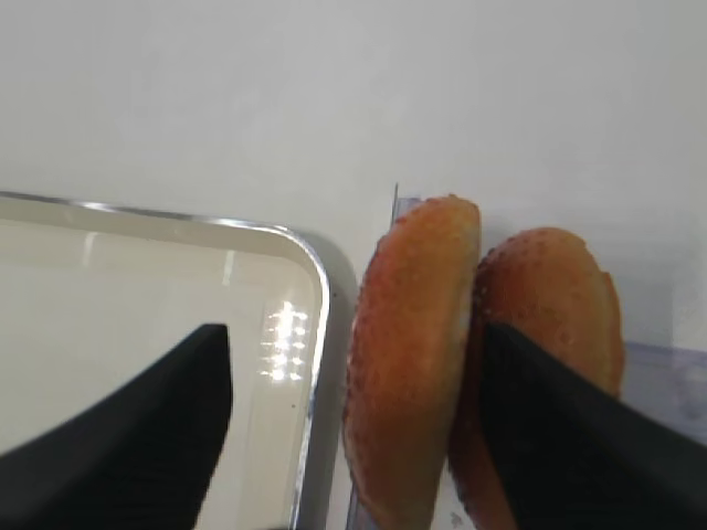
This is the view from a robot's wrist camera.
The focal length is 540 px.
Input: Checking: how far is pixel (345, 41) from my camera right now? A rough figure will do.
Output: about 248 mm
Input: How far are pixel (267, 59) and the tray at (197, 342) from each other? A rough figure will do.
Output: about 182 mm
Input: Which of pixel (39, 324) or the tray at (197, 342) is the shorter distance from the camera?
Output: the tray at (197, 342)
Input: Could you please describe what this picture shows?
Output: The picture shows two elongated orange-brown objects resembling bread rolls lying beside a shallow cream container with a shiny rim on a pale surface, with blurred dark gripper fingers in the foreground.
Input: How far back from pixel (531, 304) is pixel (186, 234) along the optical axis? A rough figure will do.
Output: about 100 mm
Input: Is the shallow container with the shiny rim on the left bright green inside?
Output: No, the inside of that container is cream-coloured.
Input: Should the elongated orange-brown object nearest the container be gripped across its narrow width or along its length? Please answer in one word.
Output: Width
